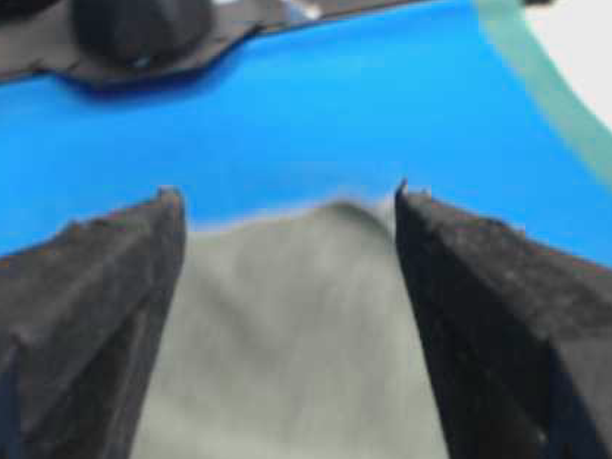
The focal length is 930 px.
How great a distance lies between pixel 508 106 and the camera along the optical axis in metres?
0.668

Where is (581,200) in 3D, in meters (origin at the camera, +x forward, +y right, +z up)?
(0.584, 0.171, 0.018)

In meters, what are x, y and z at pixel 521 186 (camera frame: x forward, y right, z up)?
(0.599, 0.137, 0.027)

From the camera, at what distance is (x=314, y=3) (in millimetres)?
809

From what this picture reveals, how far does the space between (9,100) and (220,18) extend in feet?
0.603

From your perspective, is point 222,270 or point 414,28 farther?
point 414,28

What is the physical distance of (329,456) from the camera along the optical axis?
447 millimetres

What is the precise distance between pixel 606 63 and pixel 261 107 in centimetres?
26.3

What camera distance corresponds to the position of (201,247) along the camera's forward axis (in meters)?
0.552

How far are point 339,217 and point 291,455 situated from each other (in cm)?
16.9

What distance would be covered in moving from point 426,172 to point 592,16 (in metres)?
0.255

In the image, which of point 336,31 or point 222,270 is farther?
point 336,31

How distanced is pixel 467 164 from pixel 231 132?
170 millimetres

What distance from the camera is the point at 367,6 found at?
79.5cm

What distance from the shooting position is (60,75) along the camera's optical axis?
735 mm

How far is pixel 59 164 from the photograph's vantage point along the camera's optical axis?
652mm

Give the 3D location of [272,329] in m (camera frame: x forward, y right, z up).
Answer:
(0.510, -0.018, -0.054)

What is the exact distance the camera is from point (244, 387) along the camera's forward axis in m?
0.480

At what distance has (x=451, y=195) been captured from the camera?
1.948 feet

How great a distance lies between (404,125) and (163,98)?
0.188 m

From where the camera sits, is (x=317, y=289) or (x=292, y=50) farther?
(x=292, y=50)
